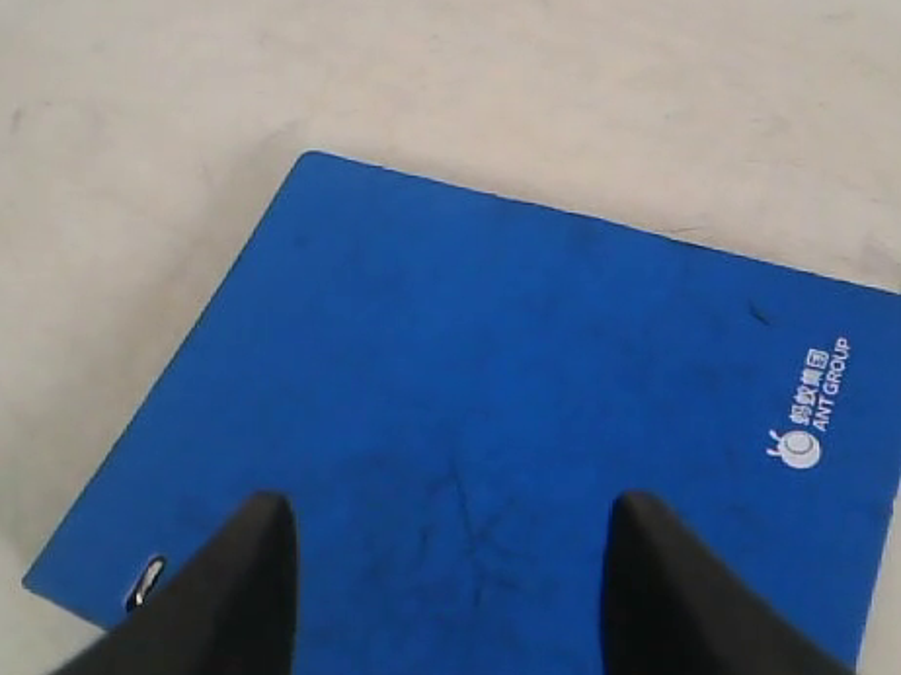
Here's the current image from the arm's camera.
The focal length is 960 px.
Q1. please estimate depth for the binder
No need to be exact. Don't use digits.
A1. Two hundred sixty-two millimetres.

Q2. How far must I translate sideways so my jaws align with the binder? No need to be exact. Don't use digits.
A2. One millimetre to the left.

